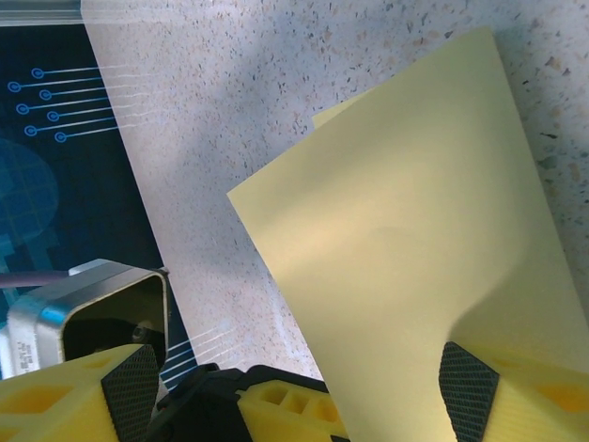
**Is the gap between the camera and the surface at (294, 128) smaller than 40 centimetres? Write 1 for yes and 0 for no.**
1

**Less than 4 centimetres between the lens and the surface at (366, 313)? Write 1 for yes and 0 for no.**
0

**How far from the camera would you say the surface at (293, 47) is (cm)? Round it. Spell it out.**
Eighteen centimetres.

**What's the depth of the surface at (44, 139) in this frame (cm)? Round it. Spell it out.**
Sixty-three centimetres.

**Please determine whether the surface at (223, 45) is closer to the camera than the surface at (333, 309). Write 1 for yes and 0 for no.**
0

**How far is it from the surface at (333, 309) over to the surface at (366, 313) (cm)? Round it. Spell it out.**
One centimetre.

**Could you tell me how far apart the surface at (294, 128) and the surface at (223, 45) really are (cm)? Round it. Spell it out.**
Nine centimetres.

